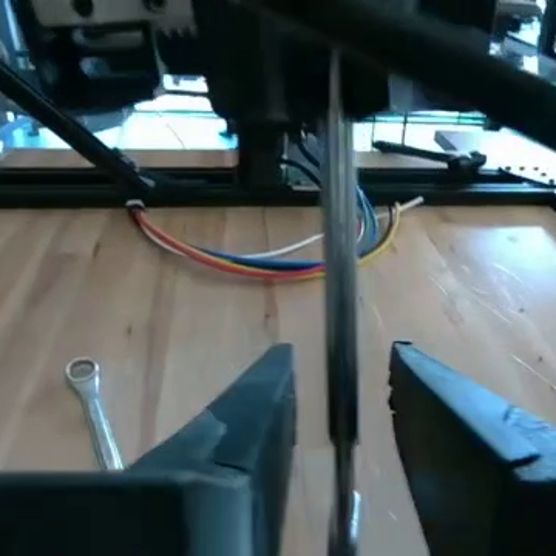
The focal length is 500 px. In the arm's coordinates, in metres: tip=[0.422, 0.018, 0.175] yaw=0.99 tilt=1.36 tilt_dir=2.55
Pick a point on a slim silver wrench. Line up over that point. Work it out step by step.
Slim silver wrench: at (81, 369)
Spot straight below the gripper: below the image
Error right in the image ≈ -0.158 m
Error up in the image ≈ 0.187 m
Image right, in the arm's axes = (cos(yaw), sin(yaw)) = (cos(0.99), sin(0.99)) = (0.549, 0.836)
Image up, in the arm's axes = (-sin(yaw), cos(yaw)) = (-0.836, 0.549)
Move = error right × image right + error up × image up = -0.158 × (0.549, 0.836) + 0.187 × (-0.836, 0.549) = (-0.243, -0.029) m
Goal = tip + move = (0.422, 0.018) + (-0.243, -0.029) = (0.179, -0.011) m
Distance to move = √((-0.243)² + (-0.029)²) = 0.245 m
Lined up already (within 0.02 m)? 0.245 ≥ 0.02, so no
